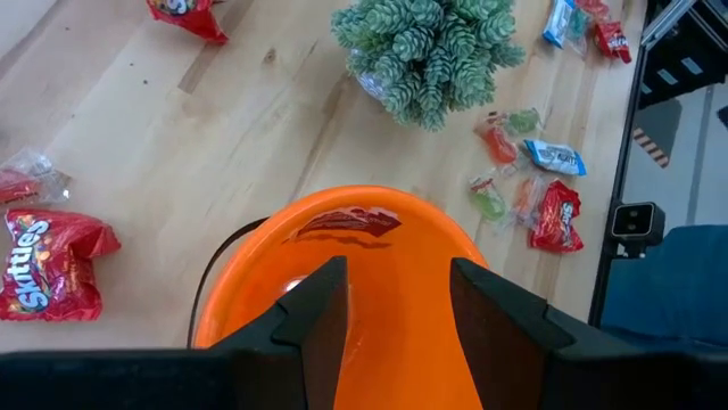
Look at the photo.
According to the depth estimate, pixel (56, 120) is 0.253 m from the camera.
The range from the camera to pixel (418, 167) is 0.368 m.
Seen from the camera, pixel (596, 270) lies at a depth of 0.452 m.
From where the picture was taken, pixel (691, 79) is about 0.691 m away.
